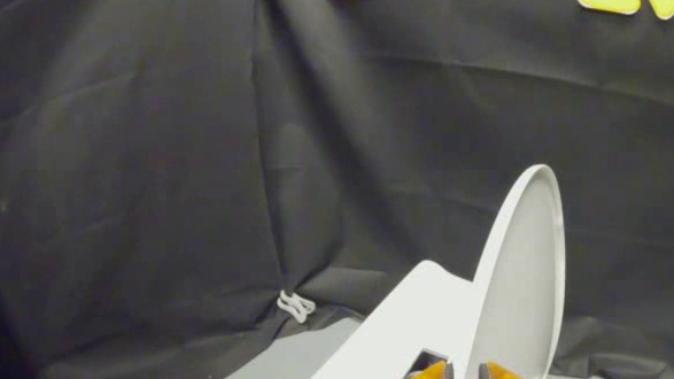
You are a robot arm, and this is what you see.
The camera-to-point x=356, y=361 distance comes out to 35.1 centimeters.
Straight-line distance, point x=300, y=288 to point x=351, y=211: 41.5 centimeters.
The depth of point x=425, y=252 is 114.5 centimeters.
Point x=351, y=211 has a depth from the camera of 128.8 centimeters.
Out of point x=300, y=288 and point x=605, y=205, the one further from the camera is point x=300, y=288.
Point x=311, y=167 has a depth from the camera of 129.3 centimeters.
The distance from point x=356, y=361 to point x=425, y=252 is 83.9 centimeters.
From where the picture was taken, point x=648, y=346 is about 72.3 centimeters away.
